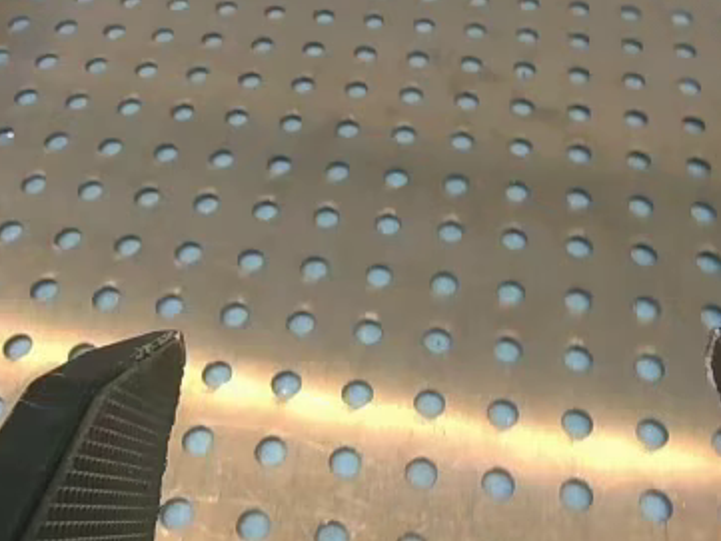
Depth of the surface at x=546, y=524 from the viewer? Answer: In camera coordinates, the surface at x=546, y=524 has a depth of 16.8 centimetres.
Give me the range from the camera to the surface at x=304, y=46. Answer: The z-distance from the camera to the surface at x=304, y=46 is 25.1 centimetres.
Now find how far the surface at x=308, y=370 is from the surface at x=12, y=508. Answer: The surface at x=12, y=508 and the surface at x=308, y=370 are 12.5 centimetres apart.
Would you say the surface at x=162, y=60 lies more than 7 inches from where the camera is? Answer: Yes.
